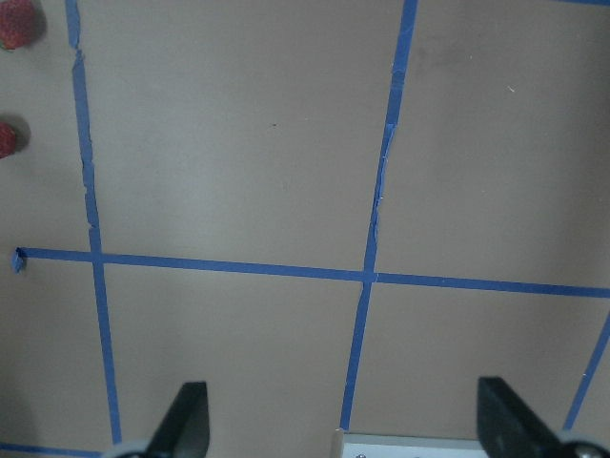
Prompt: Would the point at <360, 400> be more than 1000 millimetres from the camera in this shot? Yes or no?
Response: no

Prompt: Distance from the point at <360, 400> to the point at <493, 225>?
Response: approximately 220 millimetres

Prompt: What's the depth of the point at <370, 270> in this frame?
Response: approximately 398 millimetres

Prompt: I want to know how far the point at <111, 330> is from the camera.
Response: approximately 424 millimetres

